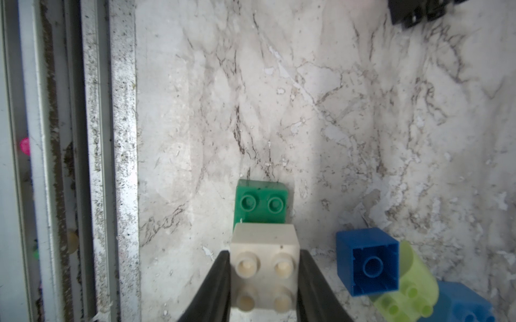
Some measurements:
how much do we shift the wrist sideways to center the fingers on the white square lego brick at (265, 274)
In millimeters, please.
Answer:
right by 2 millimetres
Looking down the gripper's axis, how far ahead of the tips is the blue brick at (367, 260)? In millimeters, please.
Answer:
14 millimetres
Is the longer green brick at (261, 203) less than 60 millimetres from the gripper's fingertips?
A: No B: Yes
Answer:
B
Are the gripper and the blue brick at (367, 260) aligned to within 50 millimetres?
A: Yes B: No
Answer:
B
